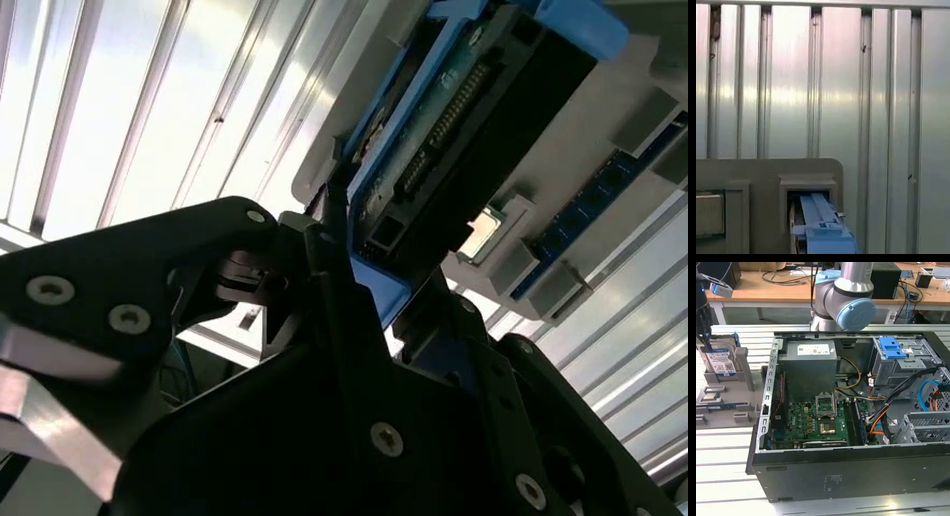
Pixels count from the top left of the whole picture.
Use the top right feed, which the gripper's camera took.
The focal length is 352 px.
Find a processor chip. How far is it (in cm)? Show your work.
Location: (700, 216)
Edges: (701, 193), (701, 237)
Apparent span = 237 − 193 = 44 px
Real span ≈ 3.3 cm
Distance from the camera = focal length × real span / apparent span = 352 × 3.3 / 44 = 26.4 cm
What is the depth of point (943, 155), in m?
0.277
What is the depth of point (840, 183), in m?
0.270
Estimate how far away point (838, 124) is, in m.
0.276
